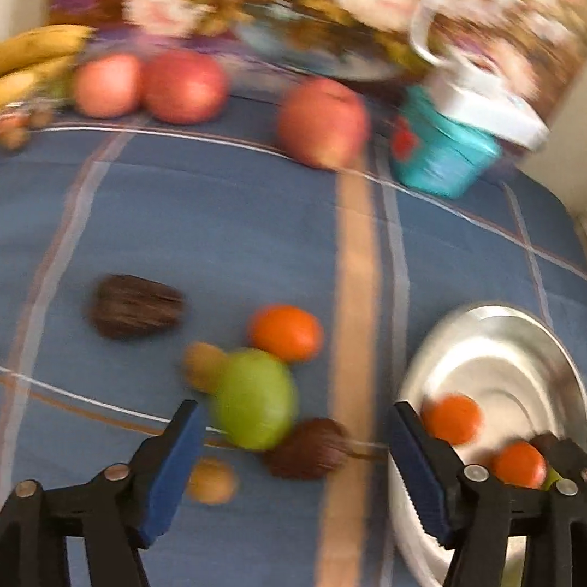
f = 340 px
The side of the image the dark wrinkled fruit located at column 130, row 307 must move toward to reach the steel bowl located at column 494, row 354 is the right.
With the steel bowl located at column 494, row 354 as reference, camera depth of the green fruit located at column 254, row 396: closer.
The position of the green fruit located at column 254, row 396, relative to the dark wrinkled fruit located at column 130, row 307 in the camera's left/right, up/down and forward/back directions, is 7 cm right, 4 cm down and 1 cm back.
